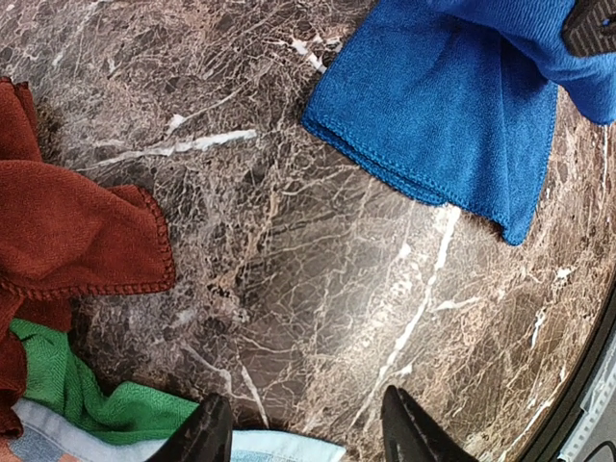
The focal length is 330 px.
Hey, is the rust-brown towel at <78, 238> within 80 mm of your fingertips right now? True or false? False.
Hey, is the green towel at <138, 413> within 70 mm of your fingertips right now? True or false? False.
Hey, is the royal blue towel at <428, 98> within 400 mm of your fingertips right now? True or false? True.
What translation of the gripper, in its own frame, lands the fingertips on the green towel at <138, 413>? 87 mm to the left, 57 mm down, 27 mm forward.
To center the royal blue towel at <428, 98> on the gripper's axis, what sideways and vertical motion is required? 72 mm to the right, 88 mm up.
